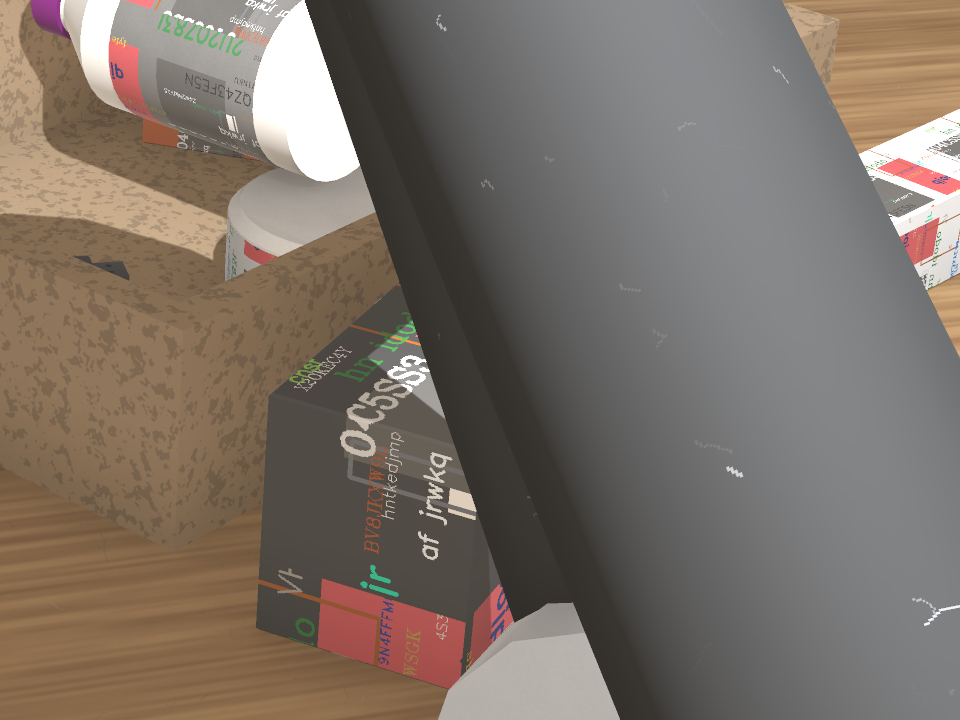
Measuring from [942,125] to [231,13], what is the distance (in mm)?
295

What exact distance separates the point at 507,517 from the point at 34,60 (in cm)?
56.6

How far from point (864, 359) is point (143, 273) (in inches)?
24.22

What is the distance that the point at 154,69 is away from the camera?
3.328 ft

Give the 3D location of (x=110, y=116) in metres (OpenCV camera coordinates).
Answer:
(-0.148, -0.098, 1.145)

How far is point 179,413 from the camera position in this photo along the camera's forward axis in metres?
0.839

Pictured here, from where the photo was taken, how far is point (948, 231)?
1.065 meters

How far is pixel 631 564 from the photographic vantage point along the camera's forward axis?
1.420 feet

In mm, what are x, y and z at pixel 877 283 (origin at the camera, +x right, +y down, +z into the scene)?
(62, -12, 444)

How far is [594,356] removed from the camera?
1.449 ft

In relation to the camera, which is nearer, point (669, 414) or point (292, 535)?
point (669, 414)

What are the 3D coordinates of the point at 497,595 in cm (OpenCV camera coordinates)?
(0.5, 6.7, 81.5)

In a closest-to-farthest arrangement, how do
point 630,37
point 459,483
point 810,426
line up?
1. point 810,426
2. point 630,37
3. point 459,483

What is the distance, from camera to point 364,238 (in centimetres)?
89.3

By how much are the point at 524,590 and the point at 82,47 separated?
1.590ft

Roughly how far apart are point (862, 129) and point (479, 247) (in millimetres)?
765

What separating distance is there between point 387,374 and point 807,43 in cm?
34.6

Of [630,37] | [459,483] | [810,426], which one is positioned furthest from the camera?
[459,483]

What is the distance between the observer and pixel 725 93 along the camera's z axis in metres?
0.456

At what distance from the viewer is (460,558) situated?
78.6 centimetres

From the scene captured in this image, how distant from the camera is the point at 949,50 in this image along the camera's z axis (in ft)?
4.270

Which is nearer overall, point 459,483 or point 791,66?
point 791,66
